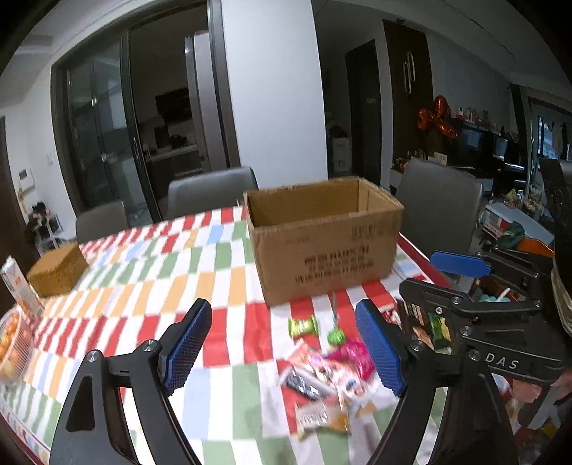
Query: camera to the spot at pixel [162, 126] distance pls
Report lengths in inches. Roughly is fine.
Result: Looks like 113 inches.
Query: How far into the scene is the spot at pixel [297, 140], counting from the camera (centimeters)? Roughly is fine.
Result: Looks like 134 centimeters.
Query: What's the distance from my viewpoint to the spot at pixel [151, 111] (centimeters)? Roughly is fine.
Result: The camera is 257 centimeters from the spot at pixel [151, 111].
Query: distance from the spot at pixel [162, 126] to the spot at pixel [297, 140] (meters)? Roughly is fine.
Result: Roughly 2.89 meters.
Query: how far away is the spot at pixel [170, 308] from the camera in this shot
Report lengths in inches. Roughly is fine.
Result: 14 inches.
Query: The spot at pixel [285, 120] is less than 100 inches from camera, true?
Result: yes
